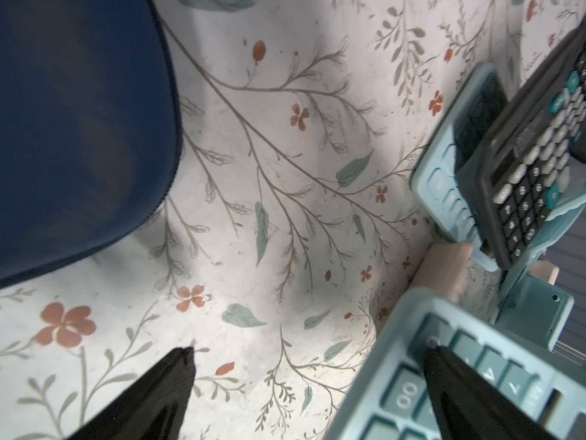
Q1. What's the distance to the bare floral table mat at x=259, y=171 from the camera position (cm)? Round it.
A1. 13 centimeters

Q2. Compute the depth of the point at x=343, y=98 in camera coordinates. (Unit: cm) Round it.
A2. 14 centimeters

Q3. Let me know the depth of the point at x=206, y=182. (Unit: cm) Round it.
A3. 11 centimeters

